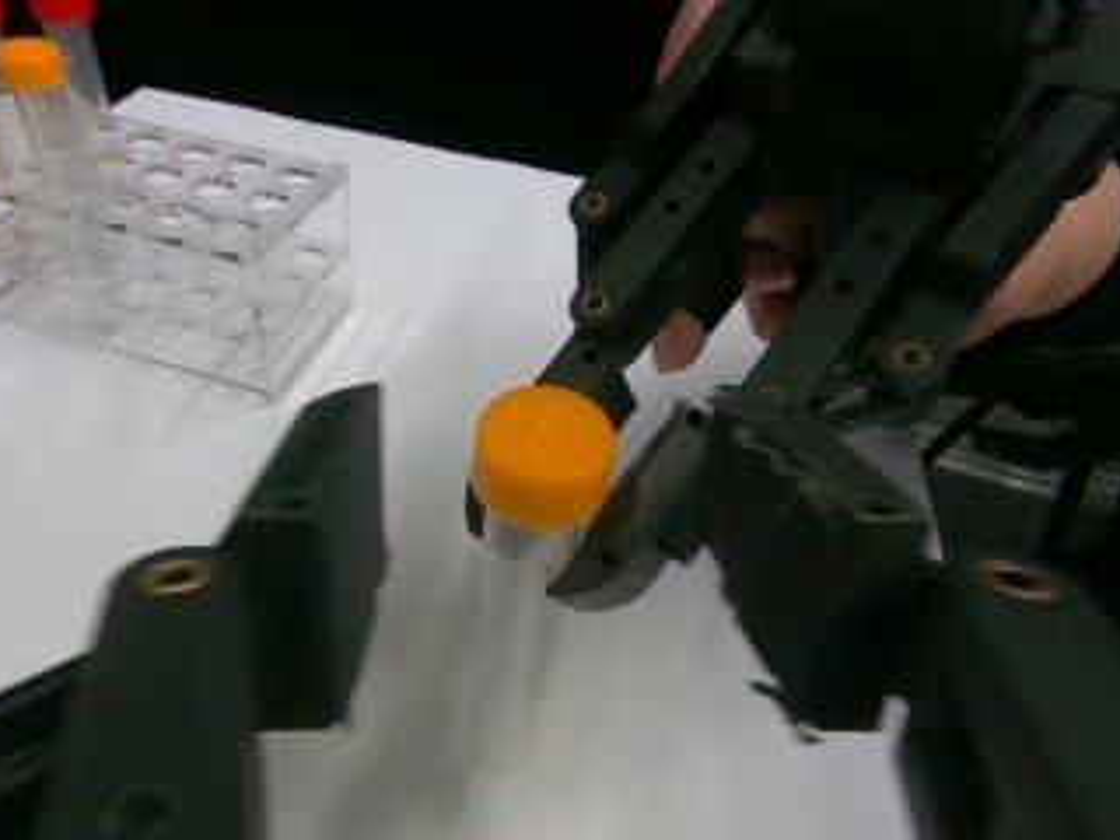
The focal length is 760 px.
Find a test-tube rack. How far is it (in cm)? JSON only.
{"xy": [215, 218], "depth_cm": 28.9}
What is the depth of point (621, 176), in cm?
15.3
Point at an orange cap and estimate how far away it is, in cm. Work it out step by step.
Location: (544, 432)
Endpoints: (474, 456), (614, 456)
Span in the image = 614 - 474 = 140 px
Physical span ~ 2.0 cm
Depth = focal length * physical span / span in the image = 760 * 2.0 / 140 = 10.9 cm
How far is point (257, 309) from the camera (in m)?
0.283
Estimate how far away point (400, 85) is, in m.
0.963
